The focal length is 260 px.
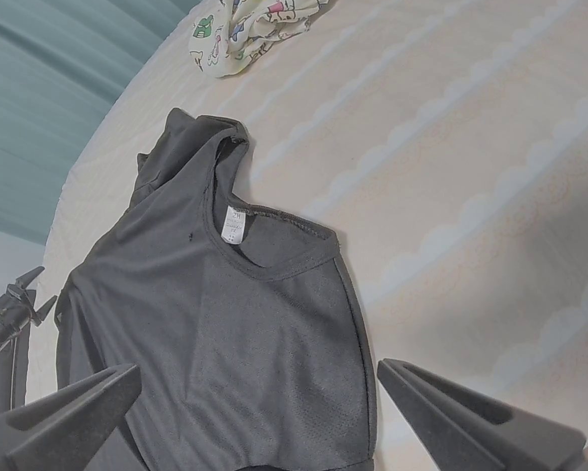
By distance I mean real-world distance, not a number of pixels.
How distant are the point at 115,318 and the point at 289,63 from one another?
408 mm

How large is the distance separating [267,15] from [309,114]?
0.542 feet

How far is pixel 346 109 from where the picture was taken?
214mm

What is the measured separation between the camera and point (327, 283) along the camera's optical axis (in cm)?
16.4

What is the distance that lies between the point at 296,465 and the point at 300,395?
44 mm

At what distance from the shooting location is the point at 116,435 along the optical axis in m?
0.224

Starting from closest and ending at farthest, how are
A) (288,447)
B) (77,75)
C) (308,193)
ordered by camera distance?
(288,447), (308,193), (77,75)

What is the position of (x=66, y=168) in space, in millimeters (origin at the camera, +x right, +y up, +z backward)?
(-1637, 501, -1420)

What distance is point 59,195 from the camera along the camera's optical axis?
155.3 cm

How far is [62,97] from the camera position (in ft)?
3.466

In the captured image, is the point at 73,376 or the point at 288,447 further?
the point at 73,376

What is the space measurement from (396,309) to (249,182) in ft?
0.564

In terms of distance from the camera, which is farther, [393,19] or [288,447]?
[393,19]

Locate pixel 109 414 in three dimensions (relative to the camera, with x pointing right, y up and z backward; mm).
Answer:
(-56, -58, -59)

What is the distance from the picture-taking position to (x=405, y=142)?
0.577 feet

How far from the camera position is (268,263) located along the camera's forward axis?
7.91 inches

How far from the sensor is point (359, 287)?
0.162 metres

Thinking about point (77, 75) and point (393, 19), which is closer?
point (393, 19)

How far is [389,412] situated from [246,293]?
12.8 centimetres

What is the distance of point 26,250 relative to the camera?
1.636 meters

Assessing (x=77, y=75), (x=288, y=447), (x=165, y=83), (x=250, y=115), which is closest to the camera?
(x=288, y=447)

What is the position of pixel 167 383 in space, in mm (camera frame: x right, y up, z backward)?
(-118, -144, -210)

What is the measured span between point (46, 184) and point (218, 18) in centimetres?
209.2
